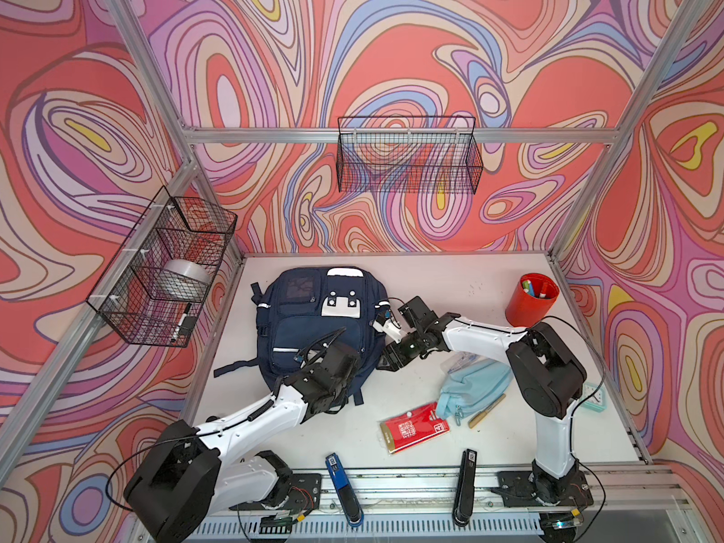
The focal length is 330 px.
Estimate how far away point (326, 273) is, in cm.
105.7
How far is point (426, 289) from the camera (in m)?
1.131
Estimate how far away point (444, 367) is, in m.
0.948
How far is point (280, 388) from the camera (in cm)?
58.1
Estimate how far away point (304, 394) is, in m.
0.588
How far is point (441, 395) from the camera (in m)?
0.842
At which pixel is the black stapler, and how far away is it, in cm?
(466, 476), 74.4 cm
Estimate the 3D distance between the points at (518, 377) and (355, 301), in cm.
54.8
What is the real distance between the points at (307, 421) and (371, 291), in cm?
50.3
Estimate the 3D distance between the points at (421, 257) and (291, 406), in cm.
84.5
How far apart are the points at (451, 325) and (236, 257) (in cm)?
90.4
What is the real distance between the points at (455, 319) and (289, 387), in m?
0.360
